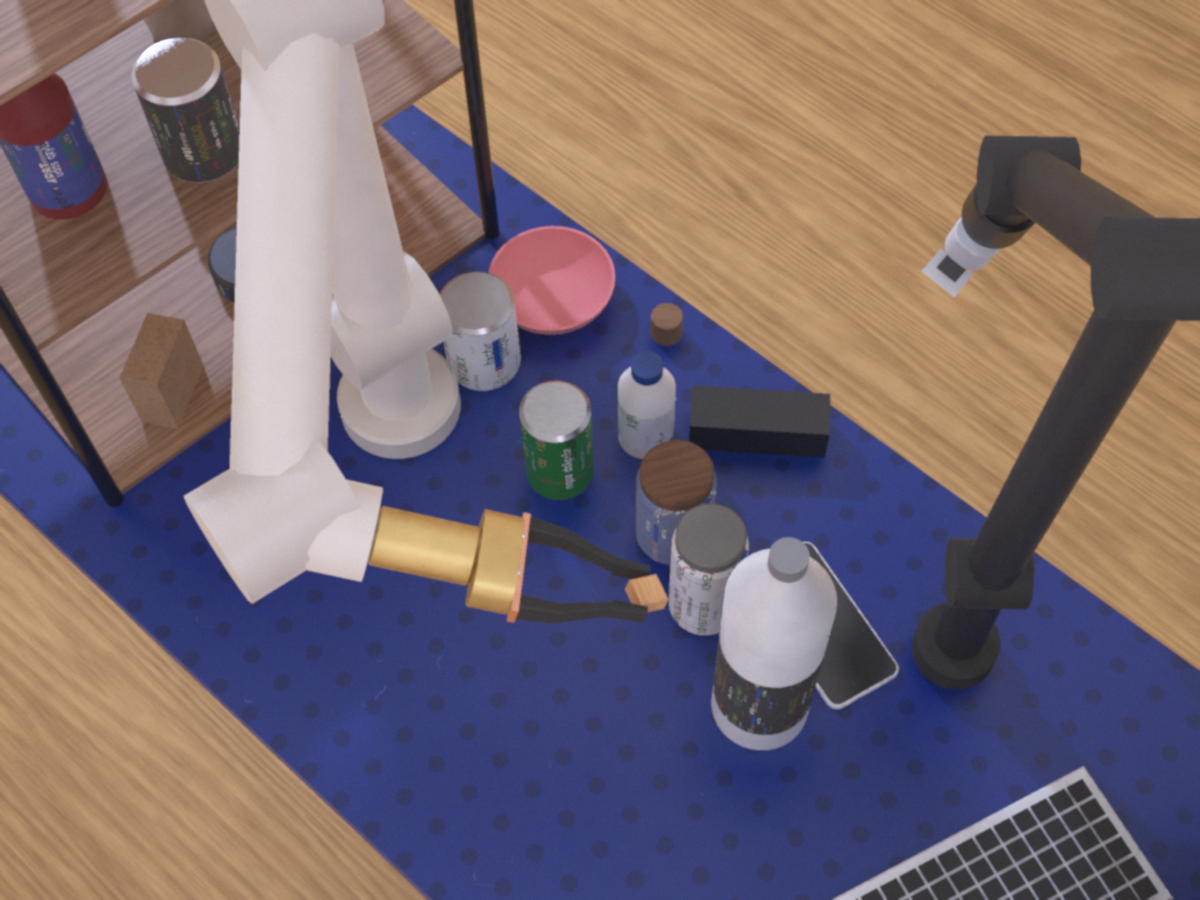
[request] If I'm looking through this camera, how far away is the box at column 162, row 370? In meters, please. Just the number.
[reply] 1.56
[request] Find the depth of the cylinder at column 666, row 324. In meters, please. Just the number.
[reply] 1.65
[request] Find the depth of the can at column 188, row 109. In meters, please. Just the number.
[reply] 1.36
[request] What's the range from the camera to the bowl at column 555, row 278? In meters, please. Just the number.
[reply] 1.71
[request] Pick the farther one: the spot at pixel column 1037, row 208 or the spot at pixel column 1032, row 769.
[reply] spot at pixel column 1032, row 769
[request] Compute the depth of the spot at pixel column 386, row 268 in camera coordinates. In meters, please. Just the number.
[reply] 1.40
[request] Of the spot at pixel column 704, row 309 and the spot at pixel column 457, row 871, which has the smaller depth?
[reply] spot at pixel column 457, row 871
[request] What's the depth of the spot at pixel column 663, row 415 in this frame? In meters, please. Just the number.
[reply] 1.54
